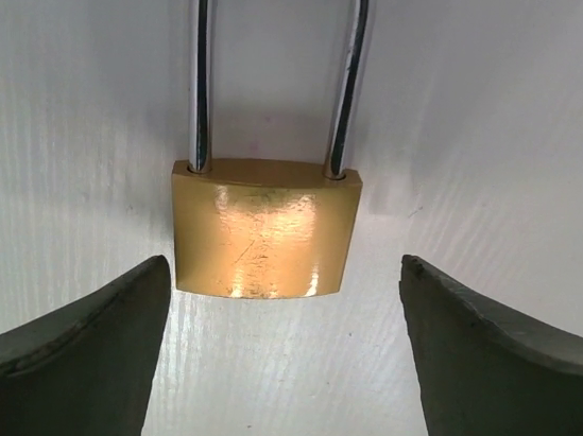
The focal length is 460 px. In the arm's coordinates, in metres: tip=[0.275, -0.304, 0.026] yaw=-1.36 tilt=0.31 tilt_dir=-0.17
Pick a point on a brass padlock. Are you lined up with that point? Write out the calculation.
Brass padlock: pixel (262, 210)
Going straight down, the gripper lands at: (283, 263)
Gap right in the picture: about -0.006 m
Gap up in the picture: about 0.021 m
Picture right, in the arm's axes = (cos(yaw), sin(yaw)) = (cos(-1.36), sin(-1.36)) = (0.209, -0.978)
Picture up, in the arm's axes = (-sin(yaw), cos(yaw)) = (0.978, 0.209)
Move = gap right * picture right + gap up * picture up = -0.006 * (0.209, -0.978) + 0.021 * (0.978, 0.209) = (0.019, 0.010) m
Goal = tip + move = (0.275, -0.304) + (0.019, 0.010) = (0.294, -0.294) m
Length of the move = sqrt(0.019^2 + 0.010^2) = 0.021 m
Lined up (within 0.02 m)? 0.021 >= 0.02, so no
